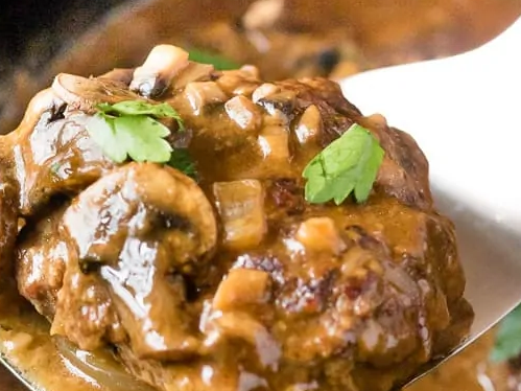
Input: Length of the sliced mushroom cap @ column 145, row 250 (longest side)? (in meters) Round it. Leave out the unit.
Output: 0.03
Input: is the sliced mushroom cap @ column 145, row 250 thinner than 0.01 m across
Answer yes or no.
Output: No.
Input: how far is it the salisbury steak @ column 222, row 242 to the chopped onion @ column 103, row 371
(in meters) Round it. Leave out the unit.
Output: 0.05
